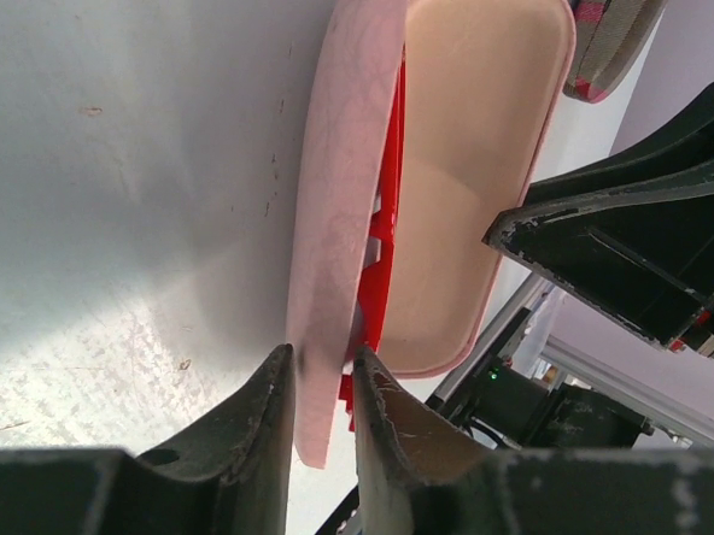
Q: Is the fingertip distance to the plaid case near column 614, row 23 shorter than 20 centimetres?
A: no
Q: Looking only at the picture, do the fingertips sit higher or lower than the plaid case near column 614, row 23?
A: lower
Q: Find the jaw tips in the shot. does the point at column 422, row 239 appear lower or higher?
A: higher
